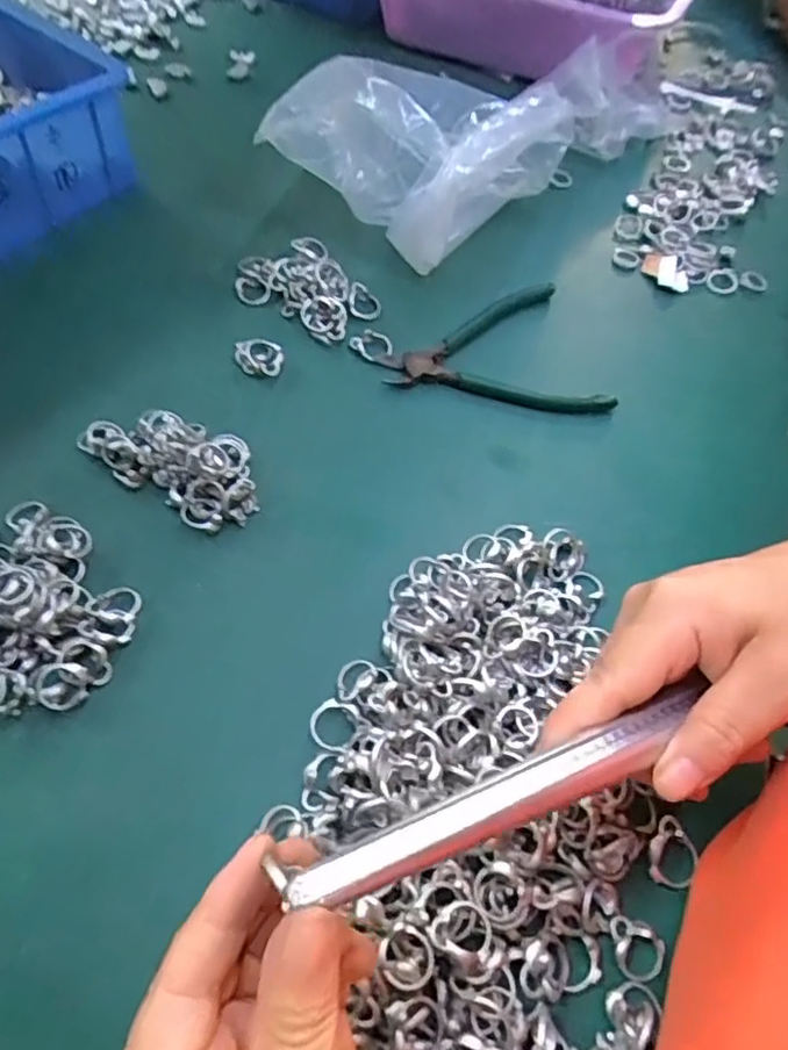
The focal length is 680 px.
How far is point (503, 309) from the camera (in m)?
0.46
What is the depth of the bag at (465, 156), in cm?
53.0
